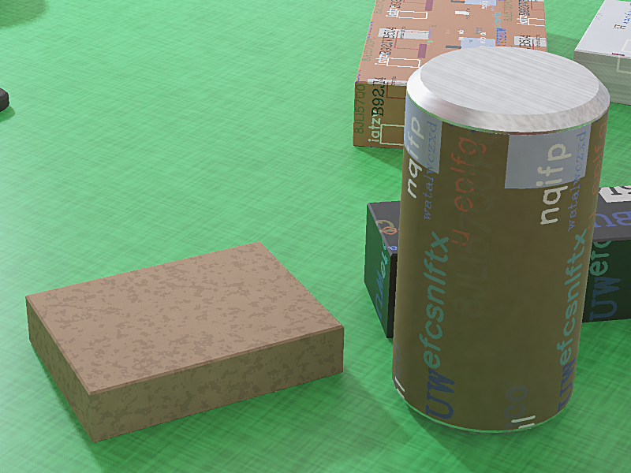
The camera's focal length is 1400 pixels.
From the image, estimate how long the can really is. About 5.2 inches.
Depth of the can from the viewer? That's 17.6 inches.
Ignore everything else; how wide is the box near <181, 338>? 4.0 inches or so.
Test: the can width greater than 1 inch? yep
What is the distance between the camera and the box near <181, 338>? I'd say 19.8 inches.
